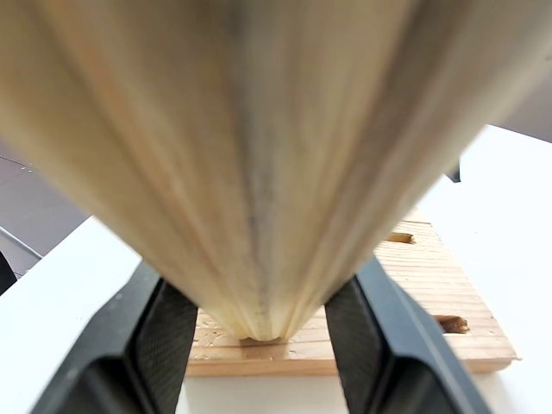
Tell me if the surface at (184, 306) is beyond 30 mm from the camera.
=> yes
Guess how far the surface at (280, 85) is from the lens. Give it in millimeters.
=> I'd estimate 34 mm.
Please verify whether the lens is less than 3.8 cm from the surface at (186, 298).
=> no
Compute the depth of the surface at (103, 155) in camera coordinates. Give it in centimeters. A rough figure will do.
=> Depth: 4 cm.
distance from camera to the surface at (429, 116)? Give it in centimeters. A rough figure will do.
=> Looks like 4 cm.
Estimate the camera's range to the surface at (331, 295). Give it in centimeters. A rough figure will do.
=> It's about 7 cm away.
